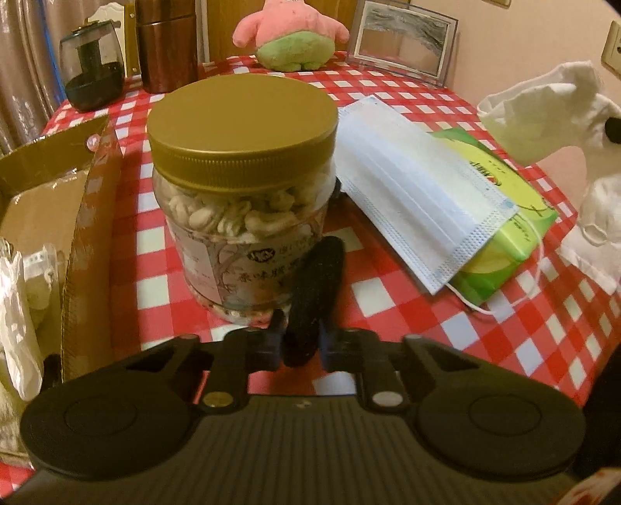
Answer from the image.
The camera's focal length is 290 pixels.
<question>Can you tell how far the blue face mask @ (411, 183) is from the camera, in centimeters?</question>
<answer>approximately 19.9 cm</answer>
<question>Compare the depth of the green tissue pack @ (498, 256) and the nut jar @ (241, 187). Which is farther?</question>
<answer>the green tissue pack</answer>
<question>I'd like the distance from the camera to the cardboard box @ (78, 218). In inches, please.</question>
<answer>approximately 6.2 in</answer>
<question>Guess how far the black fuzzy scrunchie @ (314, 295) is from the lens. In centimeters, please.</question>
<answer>approximately 14.7 cm</answer>
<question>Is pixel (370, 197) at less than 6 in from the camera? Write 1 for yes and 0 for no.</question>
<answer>0</answer>
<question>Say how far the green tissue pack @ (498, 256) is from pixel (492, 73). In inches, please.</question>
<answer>approximately 19.8 in</answer>
